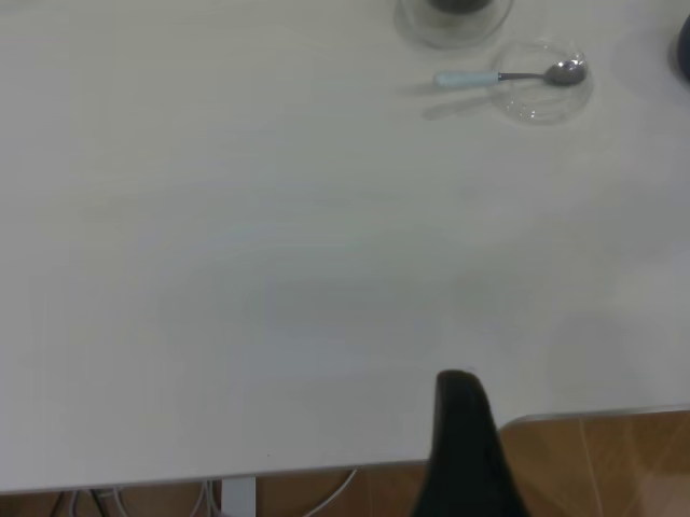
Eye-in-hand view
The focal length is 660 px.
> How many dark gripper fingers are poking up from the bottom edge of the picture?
One
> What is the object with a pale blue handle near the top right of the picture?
A small spoon
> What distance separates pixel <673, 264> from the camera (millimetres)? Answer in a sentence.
Pixel <673, 264> lies at roughly 511 mm from the camera.
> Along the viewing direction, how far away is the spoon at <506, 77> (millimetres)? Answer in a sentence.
Looking through the camera, the spoon at <506, 77> is about 585 mm away.
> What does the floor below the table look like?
It is a brown floor with thin, light lines across it.
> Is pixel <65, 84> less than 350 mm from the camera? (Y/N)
N
